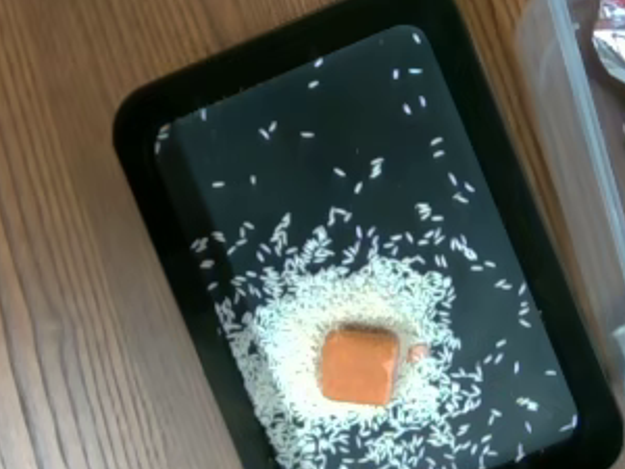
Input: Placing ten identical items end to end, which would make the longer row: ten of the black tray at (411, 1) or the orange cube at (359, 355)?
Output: the black tray
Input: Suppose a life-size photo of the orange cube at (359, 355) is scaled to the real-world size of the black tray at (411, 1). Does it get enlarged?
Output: yes
